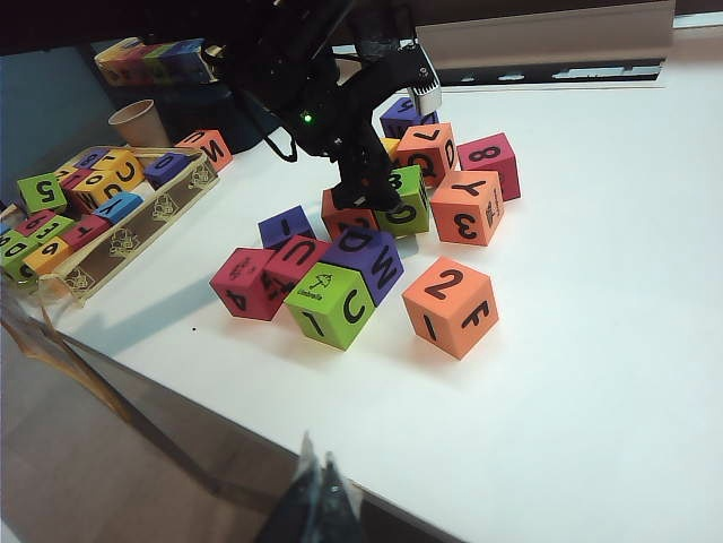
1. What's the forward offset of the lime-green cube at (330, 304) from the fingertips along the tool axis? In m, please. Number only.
0.283
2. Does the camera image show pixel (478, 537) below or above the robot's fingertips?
below
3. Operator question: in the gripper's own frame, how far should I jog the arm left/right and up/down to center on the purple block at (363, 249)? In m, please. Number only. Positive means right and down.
[-0.003, 0.144]
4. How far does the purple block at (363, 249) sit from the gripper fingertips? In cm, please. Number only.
37.0
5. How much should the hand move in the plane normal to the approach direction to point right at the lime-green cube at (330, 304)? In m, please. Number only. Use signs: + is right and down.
[-0.028, 0.164]
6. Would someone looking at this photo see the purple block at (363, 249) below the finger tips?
no
